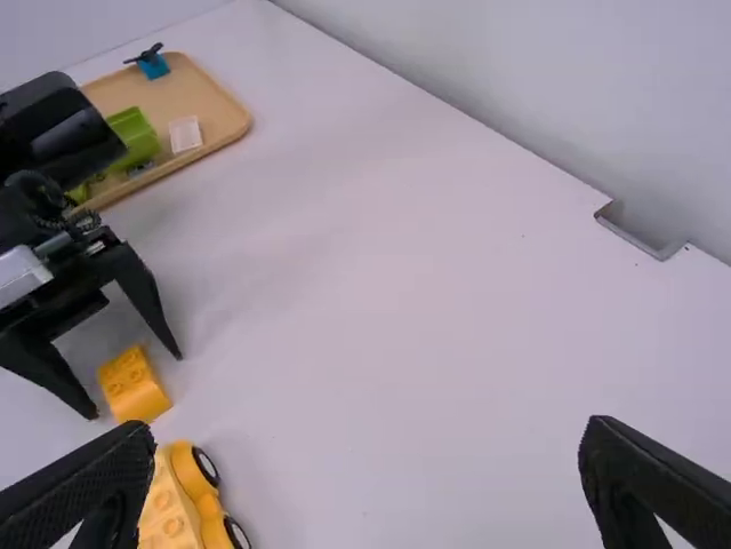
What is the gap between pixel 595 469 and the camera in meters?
0.089

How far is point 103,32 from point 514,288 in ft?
2.415

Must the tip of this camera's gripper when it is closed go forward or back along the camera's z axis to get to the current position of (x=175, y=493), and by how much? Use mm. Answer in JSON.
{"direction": "forward", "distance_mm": 143}

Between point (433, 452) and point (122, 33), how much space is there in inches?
30.76

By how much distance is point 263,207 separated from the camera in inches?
16.83

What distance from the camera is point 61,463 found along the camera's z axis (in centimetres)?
7.2

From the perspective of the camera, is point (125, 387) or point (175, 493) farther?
point (125, 387)

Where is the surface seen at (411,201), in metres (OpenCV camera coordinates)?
(0.041, -0.070, 0.406)

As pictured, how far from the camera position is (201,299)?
369 mm

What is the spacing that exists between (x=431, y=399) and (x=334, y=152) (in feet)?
0.926

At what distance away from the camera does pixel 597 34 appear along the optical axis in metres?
0.342

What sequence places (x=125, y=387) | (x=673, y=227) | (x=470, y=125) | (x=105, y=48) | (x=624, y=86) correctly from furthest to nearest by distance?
(x=105, y=48)
(x=470, y=125)
(x=673, y=227)
(x=624, y=86)
(x=125, y=387)

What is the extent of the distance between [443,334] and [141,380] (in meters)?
0.212

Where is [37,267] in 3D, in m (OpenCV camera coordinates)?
(-0.174, -0.007, 0.234)

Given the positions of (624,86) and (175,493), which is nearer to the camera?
(175,493)

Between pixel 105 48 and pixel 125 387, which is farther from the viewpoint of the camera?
pixel 105 48

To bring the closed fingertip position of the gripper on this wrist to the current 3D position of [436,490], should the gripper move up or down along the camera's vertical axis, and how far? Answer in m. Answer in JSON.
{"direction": "down", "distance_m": 0.087}

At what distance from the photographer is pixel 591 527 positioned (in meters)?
0.237

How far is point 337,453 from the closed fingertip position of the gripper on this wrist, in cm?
19.8

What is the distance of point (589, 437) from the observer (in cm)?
9.2

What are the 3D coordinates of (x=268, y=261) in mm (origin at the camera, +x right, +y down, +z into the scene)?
(-84, -16, 384)

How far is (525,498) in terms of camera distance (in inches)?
9.82

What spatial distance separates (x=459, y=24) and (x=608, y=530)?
48.2 centimetres

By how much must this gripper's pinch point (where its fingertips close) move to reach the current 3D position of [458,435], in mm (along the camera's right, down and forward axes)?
(56, 61, 181)

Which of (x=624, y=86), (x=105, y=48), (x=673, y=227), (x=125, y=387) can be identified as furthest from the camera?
(x=105, y=48)

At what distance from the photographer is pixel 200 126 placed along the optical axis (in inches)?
20.59

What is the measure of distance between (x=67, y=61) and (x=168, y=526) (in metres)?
0.740
